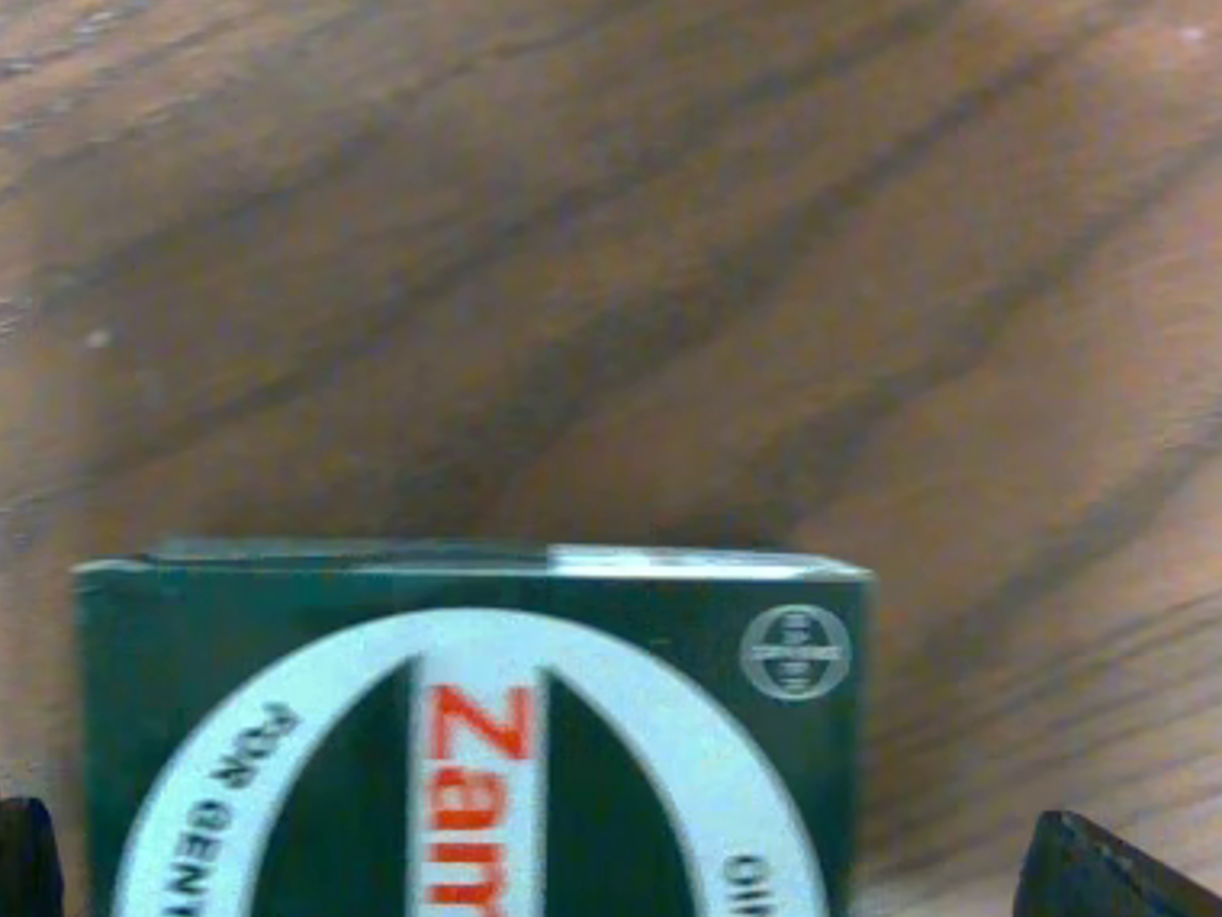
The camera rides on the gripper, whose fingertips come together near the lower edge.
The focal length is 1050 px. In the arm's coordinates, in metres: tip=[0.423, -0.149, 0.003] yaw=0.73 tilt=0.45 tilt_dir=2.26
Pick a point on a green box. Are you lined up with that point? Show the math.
Green box: at (471, 760)
Spot straight below the gripper: (535, 894)
Gap right in the image ≈ -0.006 m
Gap up in the image ≈ 0.015 m
Image right, in the arm's axes = (cos(yaw), sin(yaw)) = (cos(0.73), sin(0.73)) = (0.745, 0.667)
Image up, in the arm's axes = (-sin(yaw), cos(yaw)) = (-0.667, 0.745)
Move = gap right · image right + gap up · image up = -0.006 · (0.745, 0.667) + 0.015 · (-0.667, 0.745) = (-0.014, 0.007) m
Target = tip + move = (0.423, -0.149) + (-0.014, 0.007) = (0.409, -0.142) m
Distance to move = √((-0.014)² + 0.007²) = 0.016 m
Lined up (within 0.02 m)? 0.016 < 0.02, so yes
